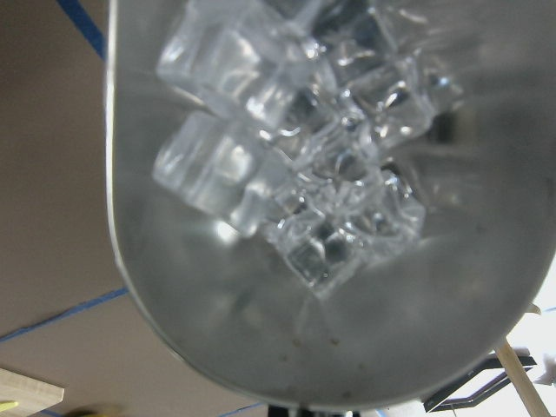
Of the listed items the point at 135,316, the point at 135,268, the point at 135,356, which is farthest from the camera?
the point at 135,356

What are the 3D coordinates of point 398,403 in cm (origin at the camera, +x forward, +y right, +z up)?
(13.9, 4.1, -6.8)

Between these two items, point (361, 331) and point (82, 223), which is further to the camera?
point (82, 223)

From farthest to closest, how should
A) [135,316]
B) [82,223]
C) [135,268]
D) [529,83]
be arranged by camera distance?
[135,316] > [82,223] > [529,83] > [135,268]

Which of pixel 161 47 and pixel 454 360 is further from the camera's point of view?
pixel 161 47

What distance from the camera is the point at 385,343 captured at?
154 millimetres

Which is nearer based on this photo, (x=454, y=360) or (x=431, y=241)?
(x=454, y=360)

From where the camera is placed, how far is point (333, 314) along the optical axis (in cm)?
16.1

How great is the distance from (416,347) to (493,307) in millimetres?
39

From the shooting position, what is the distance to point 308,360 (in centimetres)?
14.4

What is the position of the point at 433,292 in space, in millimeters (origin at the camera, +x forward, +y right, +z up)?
(171, 66, -36)

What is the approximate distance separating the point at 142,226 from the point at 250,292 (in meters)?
0.05

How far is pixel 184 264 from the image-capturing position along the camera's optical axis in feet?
0.54

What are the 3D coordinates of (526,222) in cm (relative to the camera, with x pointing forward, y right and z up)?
(17.2, 10.6, -0.7)

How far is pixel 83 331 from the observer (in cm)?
43.2

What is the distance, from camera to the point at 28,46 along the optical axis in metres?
0.22

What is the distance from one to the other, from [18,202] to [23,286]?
0.354ft

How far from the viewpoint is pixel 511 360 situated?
1.951ft

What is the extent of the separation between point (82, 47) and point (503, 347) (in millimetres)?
674

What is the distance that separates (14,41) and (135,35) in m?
0.09

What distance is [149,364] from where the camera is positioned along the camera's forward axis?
513 millimetres

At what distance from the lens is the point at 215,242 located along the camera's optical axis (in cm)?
18.0

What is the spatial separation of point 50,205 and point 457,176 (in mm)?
283
